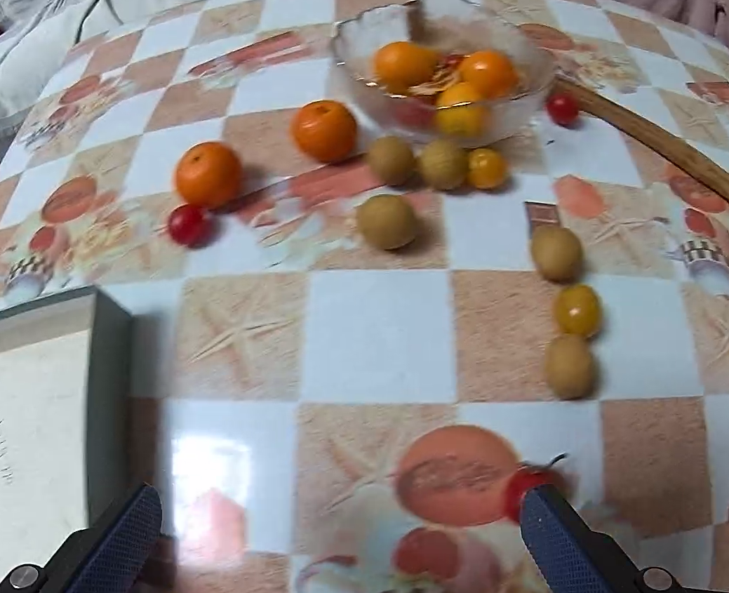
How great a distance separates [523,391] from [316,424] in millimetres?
89

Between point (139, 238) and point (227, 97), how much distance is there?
12.7cm

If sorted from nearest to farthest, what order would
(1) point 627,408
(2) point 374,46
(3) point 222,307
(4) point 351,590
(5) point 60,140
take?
(4) point 351,590 → (1) point 627,408 → (3) point 222,307 → (2) point 374,46 → (5) point 60,140

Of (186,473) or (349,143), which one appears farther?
(349,143)

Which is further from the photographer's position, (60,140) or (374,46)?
(60,140)

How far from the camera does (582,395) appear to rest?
169 mm

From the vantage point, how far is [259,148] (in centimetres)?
25.0

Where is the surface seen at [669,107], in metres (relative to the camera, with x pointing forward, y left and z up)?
(0.260, -0.244, 0.162)

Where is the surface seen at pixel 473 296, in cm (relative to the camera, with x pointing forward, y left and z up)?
(19.4, -5.0, 0.1)

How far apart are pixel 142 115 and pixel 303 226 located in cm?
18.7

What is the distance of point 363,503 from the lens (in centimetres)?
15.6

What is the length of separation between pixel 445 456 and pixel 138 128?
0.988 ft

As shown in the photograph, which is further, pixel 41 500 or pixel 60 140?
pixel 60 140

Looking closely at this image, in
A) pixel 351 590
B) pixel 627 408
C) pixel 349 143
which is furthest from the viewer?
pixel 349 143

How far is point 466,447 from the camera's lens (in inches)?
6.43

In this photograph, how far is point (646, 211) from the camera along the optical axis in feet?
0.70

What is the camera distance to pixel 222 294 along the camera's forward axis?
204mm

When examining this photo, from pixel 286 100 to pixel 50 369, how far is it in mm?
223

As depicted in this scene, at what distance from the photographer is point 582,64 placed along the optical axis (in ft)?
0.92

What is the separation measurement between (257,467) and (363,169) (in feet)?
0.54

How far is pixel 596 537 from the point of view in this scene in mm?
73

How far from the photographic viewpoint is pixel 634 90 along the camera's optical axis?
0.27m

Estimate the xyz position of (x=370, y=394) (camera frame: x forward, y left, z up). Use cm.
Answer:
(17.6, -0.3, -4.0)
